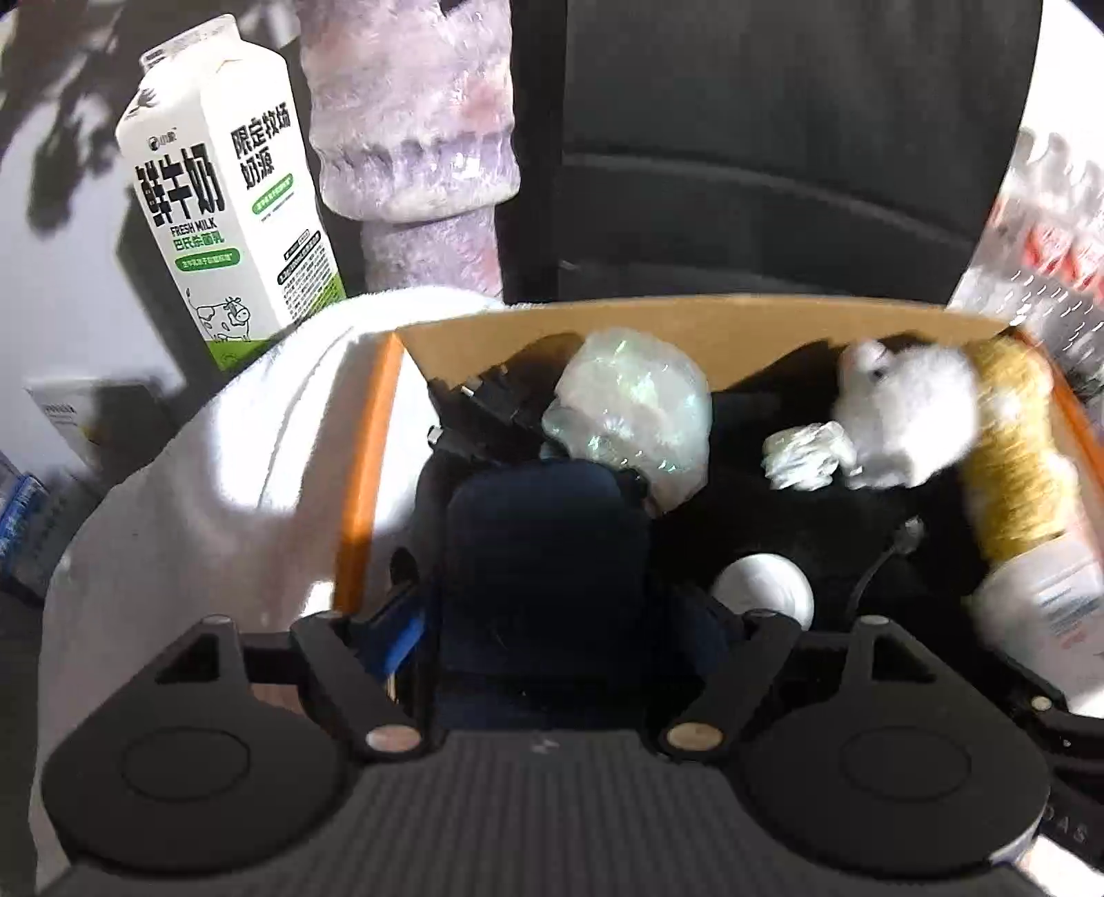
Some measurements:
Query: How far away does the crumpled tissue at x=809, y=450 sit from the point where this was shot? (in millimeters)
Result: 176
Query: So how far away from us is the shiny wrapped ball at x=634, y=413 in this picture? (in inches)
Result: 6.3
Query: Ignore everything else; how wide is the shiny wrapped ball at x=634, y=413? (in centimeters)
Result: 5.8
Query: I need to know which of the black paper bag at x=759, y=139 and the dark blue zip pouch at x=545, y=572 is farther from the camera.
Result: black paper bag
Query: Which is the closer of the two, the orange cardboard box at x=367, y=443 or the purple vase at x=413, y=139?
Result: orange cardboard box
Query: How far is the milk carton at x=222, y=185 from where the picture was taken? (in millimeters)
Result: 177
